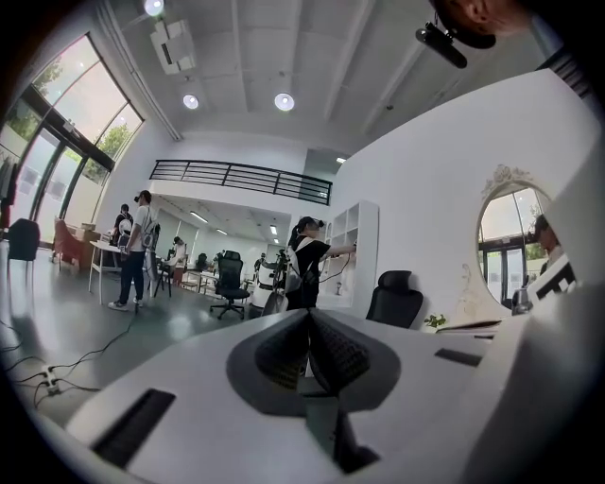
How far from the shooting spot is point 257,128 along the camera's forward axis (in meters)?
3.836

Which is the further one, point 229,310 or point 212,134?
point 212,134

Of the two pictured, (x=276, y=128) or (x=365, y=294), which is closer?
(x=365, y=294)

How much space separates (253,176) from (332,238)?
302.1cm

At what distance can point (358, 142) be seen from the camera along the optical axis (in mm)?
4120

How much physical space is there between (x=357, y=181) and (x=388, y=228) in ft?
4.261

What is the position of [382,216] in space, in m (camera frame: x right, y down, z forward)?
(0.845, -0.271, 1.454)

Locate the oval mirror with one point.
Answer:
(509,236)

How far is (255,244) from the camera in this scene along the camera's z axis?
5.383 meters

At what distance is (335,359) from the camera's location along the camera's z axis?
73 millimetres

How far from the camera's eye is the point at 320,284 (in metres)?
2.208

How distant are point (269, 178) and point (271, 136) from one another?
1718mm

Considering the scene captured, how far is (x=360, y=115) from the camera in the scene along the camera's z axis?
3.463m

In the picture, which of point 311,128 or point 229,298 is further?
point 311,128

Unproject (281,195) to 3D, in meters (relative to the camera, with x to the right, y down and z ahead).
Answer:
(-0.653, -1.211, 3.679)

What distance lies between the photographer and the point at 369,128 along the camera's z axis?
368.9 centimetres

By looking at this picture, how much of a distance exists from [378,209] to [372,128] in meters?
4.179

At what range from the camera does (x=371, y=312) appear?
3.586 ft
